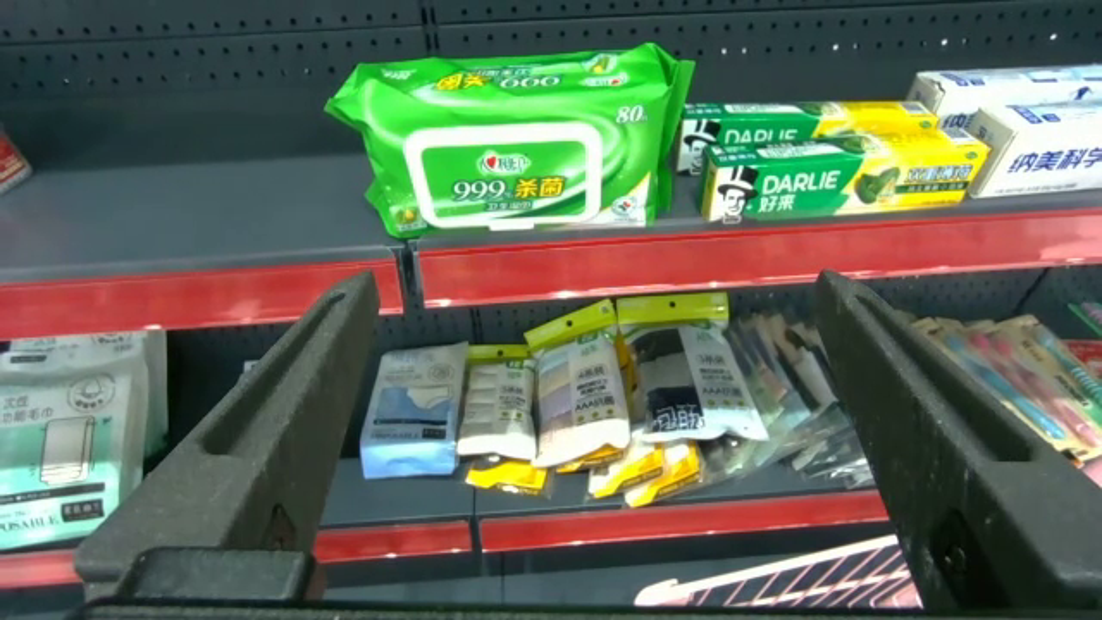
Would cropping away the right half of this picture keep the red strip in view?
A: yes
B: no
=> B
If you crop this photo a little at a time from the top edge, which of the green wipes pack or the red shelf lip gets cut off first?
A: the red shelf lip
B: the green wipes pack
=> B
If a text caption were centered exactly between the red strip and the green wipes pack, on which side of the caption would the green wipes pack be: right or left?
A: right
B: left
=> B
Sweeping across the picture rightward, which of the red shelf lip or the green wipes pack gets touched last?
A: the red shelf lip
B: the green wipes pack
=> B
Does the red shelf lip come before or after the image centre in a right-to-left scan?
A: after
B: before
=> A
